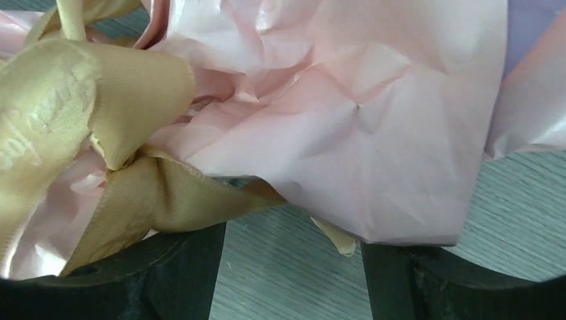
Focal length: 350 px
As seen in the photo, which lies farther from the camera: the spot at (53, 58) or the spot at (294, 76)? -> the spot at (294, 76)
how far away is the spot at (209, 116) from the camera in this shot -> 4.0 inches
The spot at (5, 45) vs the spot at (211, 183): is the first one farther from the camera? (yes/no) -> yes
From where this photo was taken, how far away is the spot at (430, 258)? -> 3.3 inches
